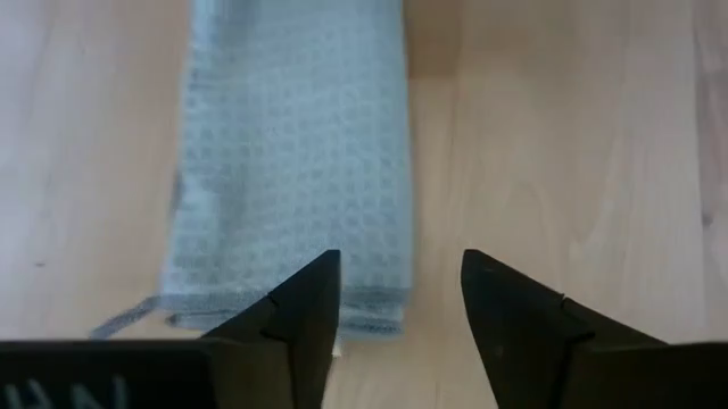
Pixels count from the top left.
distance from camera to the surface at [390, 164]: 15.2cm
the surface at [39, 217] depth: 18.9cm
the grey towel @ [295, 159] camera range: 15.9cm
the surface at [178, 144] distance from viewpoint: 18.3cm
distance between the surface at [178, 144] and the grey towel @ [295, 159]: 6.9cm
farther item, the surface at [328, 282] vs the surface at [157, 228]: the surface at [157, 228]
